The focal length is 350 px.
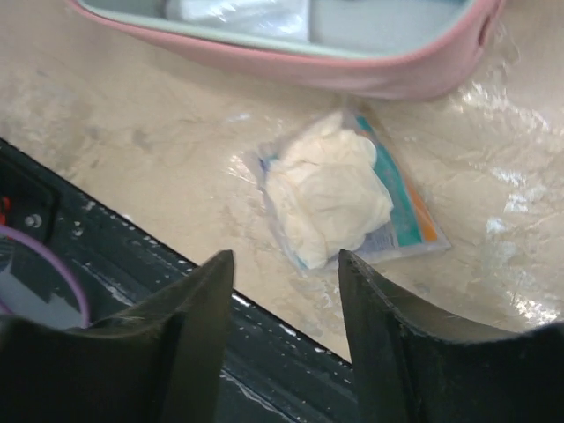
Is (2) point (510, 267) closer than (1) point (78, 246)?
Yes

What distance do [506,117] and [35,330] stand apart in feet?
0.69

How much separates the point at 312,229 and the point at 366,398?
130 mm

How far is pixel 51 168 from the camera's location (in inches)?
13.01

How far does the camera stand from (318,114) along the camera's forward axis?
0.723 feet

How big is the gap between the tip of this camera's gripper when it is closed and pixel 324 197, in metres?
0.07

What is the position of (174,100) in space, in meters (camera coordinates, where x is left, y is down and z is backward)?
(0.087, -0.089, -0.263)

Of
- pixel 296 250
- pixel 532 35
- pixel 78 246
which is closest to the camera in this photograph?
pixel 532 35

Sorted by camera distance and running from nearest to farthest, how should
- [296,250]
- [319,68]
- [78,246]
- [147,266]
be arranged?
[319,68], [296,250], [147,266], [78,246]

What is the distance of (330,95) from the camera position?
0.710ft

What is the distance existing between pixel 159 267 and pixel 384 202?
191 millimetres

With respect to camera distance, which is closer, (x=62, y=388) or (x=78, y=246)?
(x=62, y=388)

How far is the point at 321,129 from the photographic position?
205 millimetres

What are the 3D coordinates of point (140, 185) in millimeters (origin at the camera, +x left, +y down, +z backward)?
(124, -26, -288)

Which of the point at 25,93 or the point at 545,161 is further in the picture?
the point at 25,93

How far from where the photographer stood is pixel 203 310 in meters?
0.10

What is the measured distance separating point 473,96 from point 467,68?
19 mm

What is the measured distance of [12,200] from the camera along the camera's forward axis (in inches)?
13.68

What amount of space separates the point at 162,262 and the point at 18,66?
244mm

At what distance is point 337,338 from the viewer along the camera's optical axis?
23.6 cm

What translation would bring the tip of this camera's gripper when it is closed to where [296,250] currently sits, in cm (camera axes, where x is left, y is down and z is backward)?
(-0.6, 0.5, -8.3)

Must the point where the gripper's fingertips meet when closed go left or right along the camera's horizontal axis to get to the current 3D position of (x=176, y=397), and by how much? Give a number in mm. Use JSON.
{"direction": "left", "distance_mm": 23}

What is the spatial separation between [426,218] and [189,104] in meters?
0.18

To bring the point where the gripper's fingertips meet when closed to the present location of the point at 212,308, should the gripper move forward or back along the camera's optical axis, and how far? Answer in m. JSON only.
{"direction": "back", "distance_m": 0.043}

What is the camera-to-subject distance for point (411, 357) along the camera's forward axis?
62 millimetres

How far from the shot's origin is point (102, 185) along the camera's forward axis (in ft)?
1.00

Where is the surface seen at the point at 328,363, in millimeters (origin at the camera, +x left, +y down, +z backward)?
(-27, 101, -238)
